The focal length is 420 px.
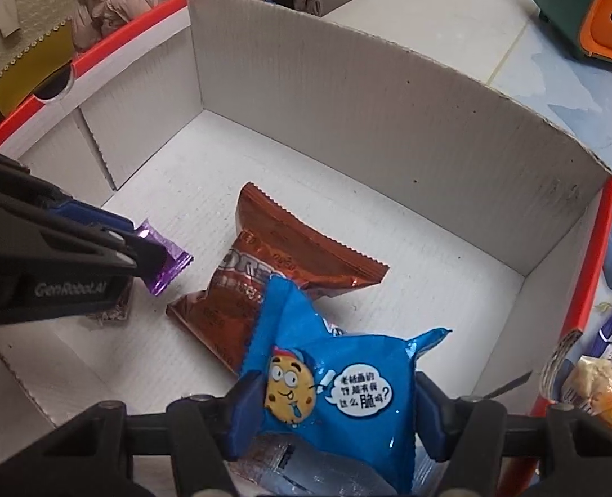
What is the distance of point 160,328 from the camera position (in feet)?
0.750

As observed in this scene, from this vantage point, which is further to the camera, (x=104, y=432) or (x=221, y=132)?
(x=221, y=132)

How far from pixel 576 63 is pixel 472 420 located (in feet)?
1.663

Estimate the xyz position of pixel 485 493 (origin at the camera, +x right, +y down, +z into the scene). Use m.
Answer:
(0.027, 0.038, 0.053)

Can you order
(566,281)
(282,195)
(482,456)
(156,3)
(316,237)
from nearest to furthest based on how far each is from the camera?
(482,456)
(566,281)
(316,237)
(282,195)
(156,3)

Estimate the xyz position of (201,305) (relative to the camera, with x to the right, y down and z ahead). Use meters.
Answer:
(-0.050, 0.026, 0.193)

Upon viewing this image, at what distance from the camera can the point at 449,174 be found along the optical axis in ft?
0.753

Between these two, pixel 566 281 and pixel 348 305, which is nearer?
pixel 566 281

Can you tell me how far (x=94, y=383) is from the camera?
0.192 metres

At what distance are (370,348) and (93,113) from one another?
0.213 meters

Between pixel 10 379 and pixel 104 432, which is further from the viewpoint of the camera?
pixel 10 379

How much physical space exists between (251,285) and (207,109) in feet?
0.639

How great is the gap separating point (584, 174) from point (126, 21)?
85.7cm

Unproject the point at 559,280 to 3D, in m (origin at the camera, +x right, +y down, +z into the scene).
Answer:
(0.116, 0.013, 0.167)

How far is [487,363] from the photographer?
0.705 ft

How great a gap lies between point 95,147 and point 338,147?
15.9 centimetres

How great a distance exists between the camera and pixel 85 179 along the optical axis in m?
0.248

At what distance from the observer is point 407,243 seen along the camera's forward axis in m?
0.258

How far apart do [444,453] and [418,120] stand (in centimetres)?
17.8

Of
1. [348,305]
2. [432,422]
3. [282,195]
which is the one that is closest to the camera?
[432,422]

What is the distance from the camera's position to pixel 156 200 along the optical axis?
0.276 meters

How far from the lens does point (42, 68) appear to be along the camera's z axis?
1.288 metres

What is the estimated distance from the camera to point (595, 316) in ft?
0.765
